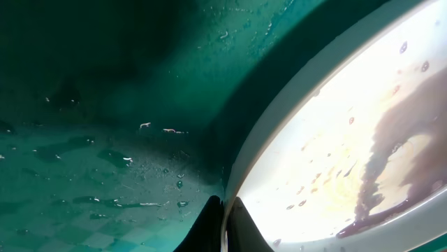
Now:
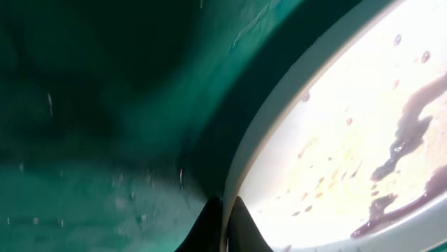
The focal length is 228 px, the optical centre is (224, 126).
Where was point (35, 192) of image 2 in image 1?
[104, 174]
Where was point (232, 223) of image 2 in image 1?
on the gripper
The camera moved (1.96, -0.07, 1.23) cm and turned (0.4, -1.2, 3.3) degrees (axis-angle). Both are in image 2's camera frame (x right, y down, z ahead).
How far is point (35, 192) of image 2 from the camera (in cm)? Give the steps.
Match in image 1: (104, 174)
Lens distortion: small
With the camera's turn undone = (104, 174) rotated by (-0.4, 1.2, -3.3) degrees = (113, 182)
Parallax in x = 113 - 35 = 78 px
Pixels from centre = 113 - 224 = -111 px
Depth = (focal length * move right - pixels from centre * move ahead) / parallax = (228 * 1.96 - (-111) * 1.23) / 78 = (446.88 - (-136.53)) / 78 = 583.41 / 78 = 7.5 cm
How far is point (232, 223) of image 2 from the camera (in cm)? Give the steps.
Match in image 1: it moves with the camera, so can't triangulate
Estimated depth: about 7.1 cm
